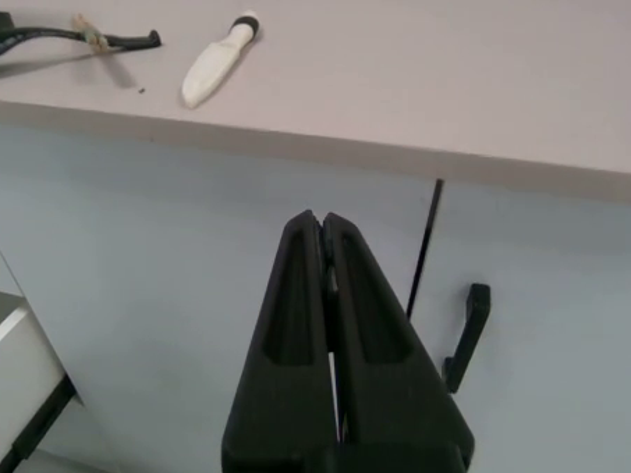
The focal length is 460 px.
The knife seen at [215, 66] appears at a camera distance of 29 centimetres.
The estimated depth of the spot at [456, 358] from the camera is 35 centimetres.
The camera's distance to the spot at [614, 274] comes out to 30 centimetres.
